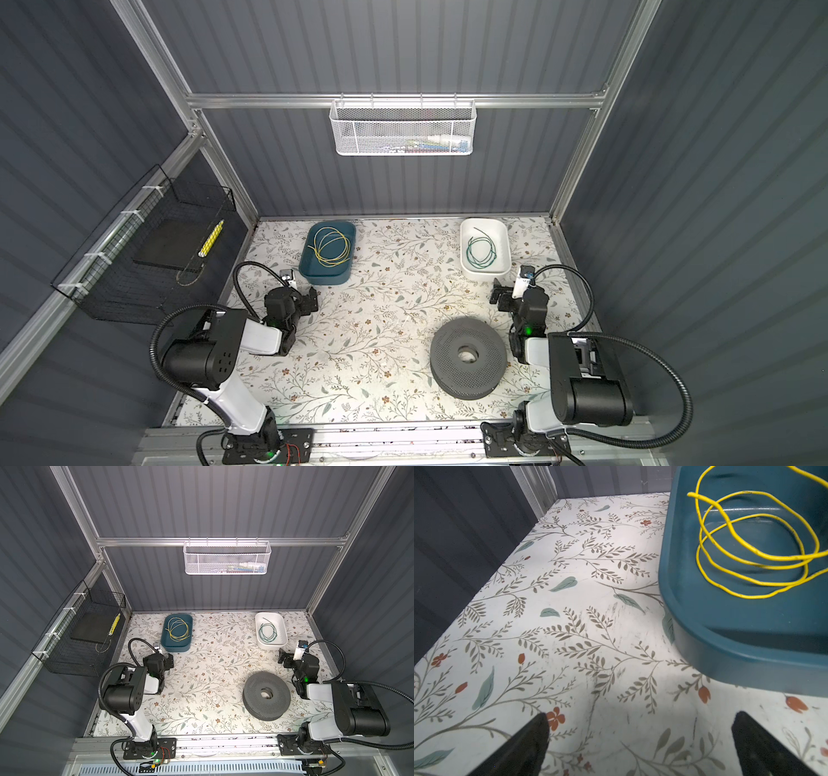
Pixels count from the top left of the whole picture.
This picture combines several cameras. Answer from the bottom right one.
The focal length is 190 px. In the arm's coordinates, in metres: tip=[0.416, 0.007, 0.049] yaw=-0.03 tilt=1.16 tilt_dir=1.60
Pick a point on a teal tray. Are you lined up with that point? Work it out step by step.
Teal tray: pixel (749, 656)
Spot straight below the gripper: (646, 737)
Gap right in the picture ~ 0.049 m
Gap up in the picture ~ 0.014 m
Picture right, in the arm's axes = (cos(yaw), sin(yaw)) = (cos(-0.03), sin(-0.03)) = (1.000, -0.030)
Picture up, in the arm's axes = (-sin(yaw), cos(yaw)) = (0.030, 1.000)
Move = gap right * picture right + gap up * picture up = 0.049 * (1.000, -0.030) + 0.014 * (0.030, 1.000) = (0.049, 0.013) m
Goal = tip + move = (0.416, 0.007) + (0.049, 0.013) = (0.465, 0.020) m
Distance to move = sqrt(0.049**2 + 0.013**2) = 0.051 m
Lined up (within 0.02 m)? 0.051 >= 0.02, so no
